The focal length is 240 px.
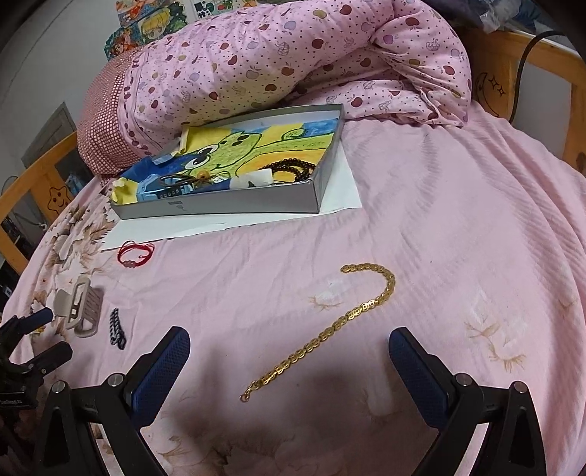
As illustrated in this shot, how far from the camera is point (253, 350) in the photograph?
0.13 meters

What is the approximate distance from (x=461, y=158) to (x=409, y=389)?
244 mm

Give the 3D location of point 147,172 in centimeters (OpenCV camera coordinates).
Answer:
(-27.4, -13.1, 38.0)

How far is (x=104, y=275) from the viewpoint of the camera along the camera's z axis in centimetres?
22.8

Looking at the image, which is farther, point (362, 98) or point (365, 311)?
point (362, 98)

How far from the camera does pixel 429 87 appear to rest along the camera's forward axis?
0.872 ft

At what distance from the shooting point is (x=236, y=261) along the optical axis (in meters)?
0.19

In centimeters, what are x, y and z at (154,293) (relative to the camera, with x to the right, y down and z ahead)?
(-12.7, 4.8, 18.8)

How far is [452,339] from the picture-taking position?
10.0 cm

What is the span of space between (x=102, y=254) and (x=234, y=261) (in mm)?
241

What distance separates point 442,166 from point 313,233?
0.517 feet

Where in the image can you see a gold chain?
(328, 332)

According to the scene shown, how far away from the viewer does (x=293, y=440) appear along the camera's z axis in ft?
0.29

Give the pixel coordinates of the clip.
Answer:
(78, 309)

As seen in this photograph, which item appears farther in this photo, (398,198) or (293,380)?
(398,198)

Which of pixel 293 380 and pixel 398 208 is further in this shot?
pixel 398 208

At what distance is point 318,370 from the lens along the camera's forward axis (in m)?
0.12

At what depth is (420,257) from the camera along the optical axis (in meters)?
0.15

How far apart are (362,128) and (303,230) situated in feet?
0.74
